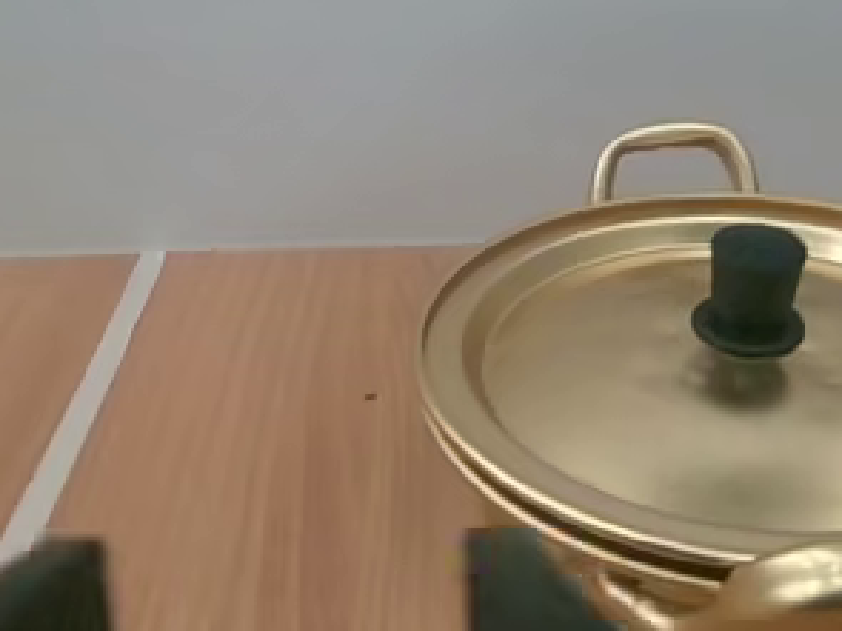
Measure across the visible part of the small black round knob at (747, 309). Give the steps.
Real size ≈ 3.3 cm
Endpoints: (746, 358), (751, 224)
Apparent size = sqrt((751 - 746)^2 + (358 - 224)^2) = 134 px
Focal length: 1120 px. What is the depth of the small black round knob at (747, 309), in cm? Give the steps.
Depth = focal length * real size / apparent size = 1120 * 3.3 / 134 = 27.6 cm
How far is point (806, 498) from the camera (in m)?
0.236
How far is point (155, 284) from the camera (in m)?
0.486
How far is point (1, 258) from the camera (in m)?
0.517
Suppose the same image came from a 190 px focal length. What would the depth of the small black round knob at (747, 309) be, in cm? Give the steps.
Depth = focal length * real size / apparent size = 190 * 3.3 / 134 = 4.7 cm
